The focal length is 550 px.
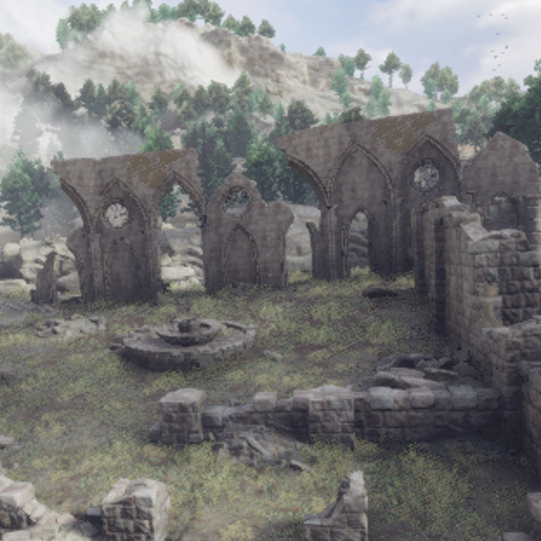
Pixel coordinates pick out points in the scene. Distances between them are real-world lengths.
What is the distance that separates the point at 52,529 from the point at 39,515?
938 millimetres

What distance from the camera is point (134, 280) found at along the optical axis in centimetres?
3741

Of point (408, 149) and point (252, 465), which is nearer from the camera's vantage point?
point (252, 465)

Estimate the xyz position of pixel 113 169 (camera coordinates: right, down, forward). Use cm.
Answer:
(-1072, -672, 3681)

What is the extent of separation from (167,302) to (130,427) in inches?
642

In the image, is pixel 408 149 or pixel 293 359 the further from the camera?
pixel 408 149

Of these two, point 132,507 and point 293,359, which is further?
point 293,359

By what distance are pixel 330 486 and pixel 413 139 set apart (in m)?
26.7

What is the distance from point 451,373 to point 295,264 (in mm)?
30143

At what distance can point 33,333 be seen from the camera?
29.7m

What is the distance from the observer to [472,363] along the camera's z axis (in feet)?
68.8

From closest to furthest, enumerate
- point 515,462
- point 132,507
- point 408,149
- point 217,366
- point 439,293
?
point 132,507, point 515,462, point 217,366, point 439,293, point 408,149

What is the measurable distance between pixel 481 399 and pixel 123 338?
50.6 ft

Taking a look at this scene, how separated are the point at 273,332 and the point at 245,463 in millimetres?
12155

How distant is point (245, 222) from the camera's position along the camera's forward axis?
37224 mm

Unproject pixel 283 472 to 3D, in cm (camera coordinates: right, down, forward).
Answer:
(30, 577, 1552)

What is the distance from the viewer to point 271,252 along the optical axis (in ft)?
123

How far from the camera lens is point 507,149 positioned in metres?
36.1

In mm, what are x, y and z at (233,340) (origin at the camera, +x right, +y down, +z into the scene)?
(-1872, 3351, 25717)

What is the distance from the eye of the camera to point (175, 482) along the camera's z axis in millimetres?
14990

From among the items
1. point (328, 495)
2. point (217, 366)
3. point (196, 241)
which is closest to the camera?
point (328, 495)

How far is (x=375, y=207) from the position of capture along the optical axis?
37400mm

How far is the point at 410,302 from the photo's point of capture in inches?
1176
